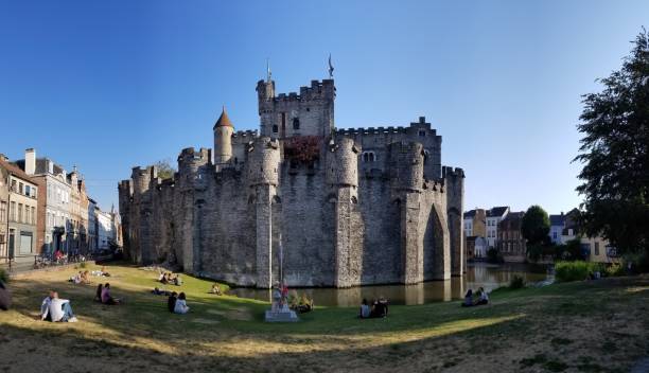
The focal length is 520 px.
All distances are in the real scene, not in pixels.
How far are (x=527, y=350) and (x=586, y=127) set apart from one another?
1912 centimetres

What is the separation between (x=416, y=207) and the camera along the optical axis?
46.4 meters

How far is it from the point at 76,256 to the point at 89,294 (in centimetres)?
2692

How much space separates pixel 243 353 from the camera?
51.5 ft

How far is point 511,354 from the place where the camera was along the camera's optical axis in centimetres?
1320

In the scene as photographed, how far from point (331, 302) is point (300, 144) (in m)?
23.0

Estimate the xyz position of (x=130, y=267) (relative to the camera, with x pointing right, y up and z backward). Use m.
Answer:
(-16.38, -6.87, -44.25)

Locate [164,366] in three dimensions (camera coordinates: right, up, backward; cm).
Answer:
(-414, -466, -1356)

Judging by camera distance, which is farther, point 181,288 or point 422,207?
point 422,207

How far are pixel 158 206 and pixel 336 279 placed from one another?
2103 centimetres

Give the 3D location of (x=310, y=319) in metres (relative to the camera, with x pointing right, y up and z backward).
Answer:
(-0.69, -6.37, -25.02)

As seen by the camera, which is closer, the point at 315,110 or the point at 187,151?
the point at 187,151

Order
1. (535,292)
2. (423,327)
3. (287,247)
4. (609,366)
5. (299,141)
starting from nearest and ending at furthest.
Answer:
(609,366) → (423,327) → (535,292) → (287,247) → (299,141)

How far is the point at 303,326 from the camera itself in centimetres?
2189

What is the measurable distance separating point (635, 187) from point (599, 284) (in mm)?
5106

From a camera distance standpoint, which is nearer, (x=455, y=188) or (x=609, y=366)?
(x=609, y=366)

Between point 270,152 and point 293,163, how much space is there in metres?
4.08

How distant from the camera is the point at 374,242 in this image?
4528 centimetres

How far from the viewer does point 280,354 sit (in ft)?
51.4

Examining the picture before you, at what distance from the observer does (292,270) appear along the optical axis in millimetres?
42469

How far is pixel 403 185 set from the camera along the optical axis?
45719mm

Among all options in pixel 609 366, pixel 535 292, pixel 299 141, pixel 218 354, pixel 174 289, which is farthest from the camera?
pixel 299 141

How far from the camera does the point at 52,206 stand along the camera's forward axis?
2290 inches
